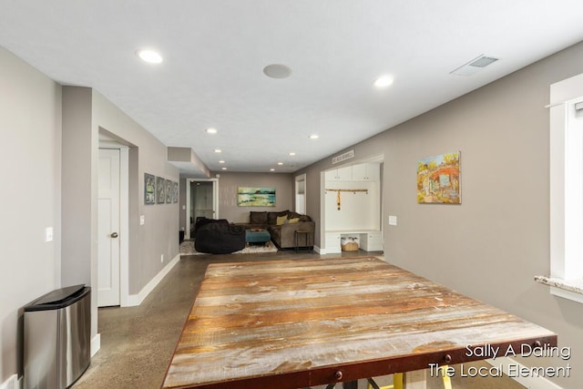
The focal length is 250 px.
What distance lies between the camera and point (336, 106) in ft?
8.77

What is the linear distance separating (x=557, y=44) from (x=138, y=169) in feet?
13.4

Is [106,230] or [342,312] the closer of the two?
[342,312]

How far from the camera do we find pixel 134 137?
313 centimetres

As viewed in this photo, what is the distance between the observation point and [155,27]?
1.43m

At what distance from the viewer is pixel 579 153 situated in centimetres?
167

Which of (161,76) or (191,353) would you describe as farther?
(161,76)

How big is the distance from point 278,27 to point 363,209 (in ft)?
19.4

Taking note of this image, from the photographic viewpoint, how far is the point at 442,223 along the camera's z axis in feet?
8.68

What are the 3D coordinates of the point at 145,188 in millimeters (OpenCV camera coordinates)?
(-2041, -89, 3551)

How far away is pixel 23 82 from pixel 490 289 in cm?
388

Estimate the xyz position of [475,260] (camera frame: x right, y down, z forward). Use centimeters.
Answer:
(165, 59, 229)

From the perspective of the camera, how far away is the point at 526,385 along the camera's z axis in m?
1.87

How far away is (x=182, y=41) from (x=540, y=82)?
2.44 meters

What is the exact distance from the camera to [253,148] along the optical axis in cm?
487

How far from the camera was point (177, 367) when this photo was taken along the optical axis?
0.72m

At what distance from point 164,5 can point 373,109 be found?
2.16 m

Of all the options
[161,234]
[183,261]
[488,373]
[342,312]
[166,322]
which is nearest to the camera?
[342,312]

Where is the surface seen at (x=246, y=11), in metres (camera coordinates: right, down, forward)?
(-0.23, -0.95, 1.31)

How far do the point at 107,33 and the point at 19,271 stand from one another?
1.67m

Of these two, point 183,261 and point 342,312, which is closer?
point 342,312

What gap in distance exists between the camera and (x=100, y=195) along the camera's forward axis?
3.18 metres

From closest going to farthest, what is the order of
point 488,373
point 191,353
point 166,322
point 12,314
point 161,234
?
point 191,353 → point 12,314 → point 488,373 → point 166,322 → point 161,234
